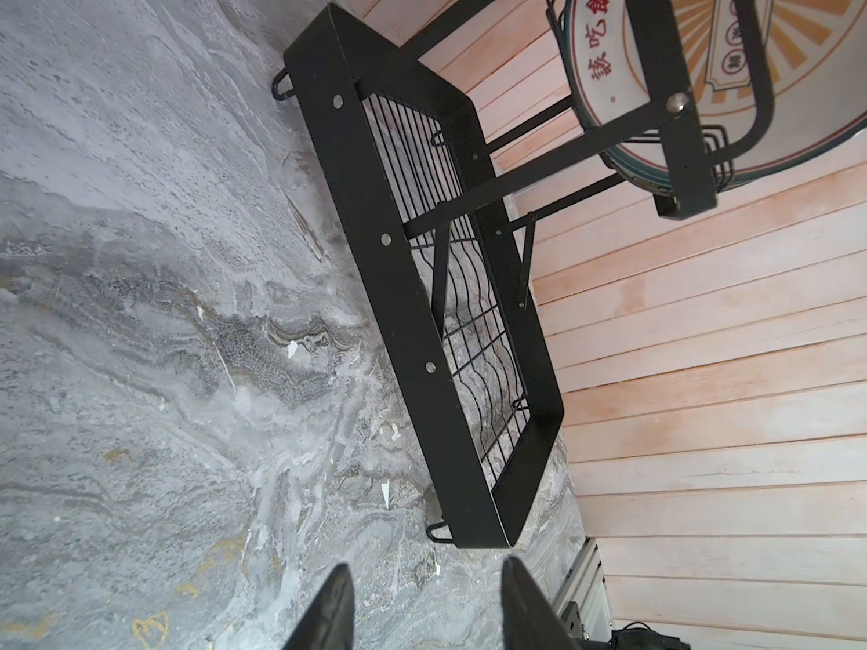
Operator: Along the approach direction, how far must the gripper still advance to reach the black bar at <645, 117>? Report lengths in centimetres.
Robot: 17.1 centimetres
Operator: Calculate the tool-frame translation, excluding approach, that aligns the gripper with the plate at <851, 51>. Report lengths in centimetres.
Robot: 23.9 centimetres right and 13.3 centimetres up
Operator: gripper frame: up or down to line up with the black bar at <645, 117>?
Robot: up
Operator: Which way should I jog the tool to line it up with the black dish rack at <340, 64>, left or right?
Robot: left
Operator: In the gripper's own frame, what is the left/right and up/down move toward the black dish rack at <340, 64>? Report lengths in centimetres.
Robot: 5.6 centimetres left and 13.7 centimetres up
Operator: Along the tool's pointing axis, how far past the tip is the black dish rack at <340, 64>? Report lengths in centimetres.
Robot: 26.3 centimetres
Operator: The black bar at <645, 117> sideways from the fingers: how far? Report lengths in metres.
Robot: 0.116 metres right
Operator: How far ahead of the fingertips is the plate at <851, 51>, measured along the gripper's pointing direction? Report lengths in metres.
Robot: 0.202 metres
